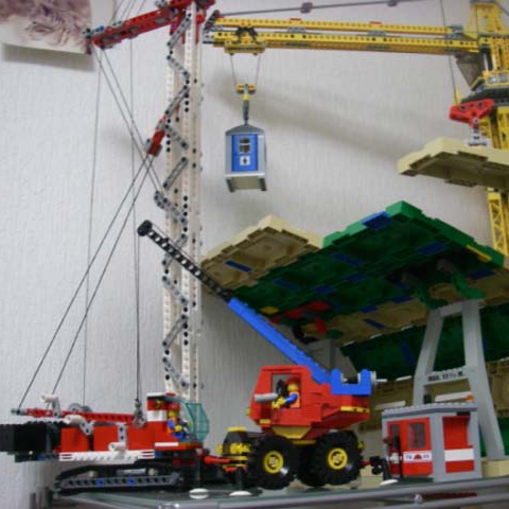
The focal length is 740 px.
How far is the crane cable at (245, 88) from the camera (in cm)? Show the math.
Edges: (261, 53), (244, 124)
Physical size ≈ 9.4 cm
Apparent size = sqrt((261 - 244)^2 + (124 - 53)^2) = 73 px
Depth = focal length * physical size / apparent size = 740 * 9.4 / 73 = 95.3 cm
